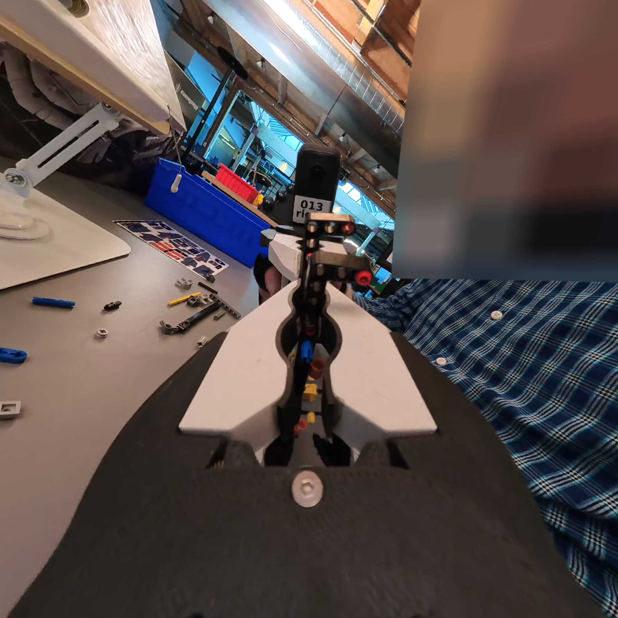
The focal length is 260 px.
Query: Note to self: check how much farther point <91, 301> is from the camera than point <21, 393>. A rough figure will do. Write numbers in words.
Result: Nine centimetres
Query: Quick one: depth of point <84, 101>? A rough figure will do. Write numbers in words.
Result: Thirty-nine centimetres
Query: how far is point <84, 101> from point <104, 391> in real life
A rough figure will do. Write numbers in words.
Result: Forty-seven centimetres
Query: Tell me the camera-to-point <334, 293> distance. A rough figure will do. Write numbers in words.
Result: Twelve centimetres
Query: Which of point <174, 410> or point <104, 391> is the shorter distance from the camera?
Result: Point <174, 410>
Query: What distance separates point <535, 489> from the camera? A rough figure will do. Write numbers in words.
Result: Eighteen centimetres
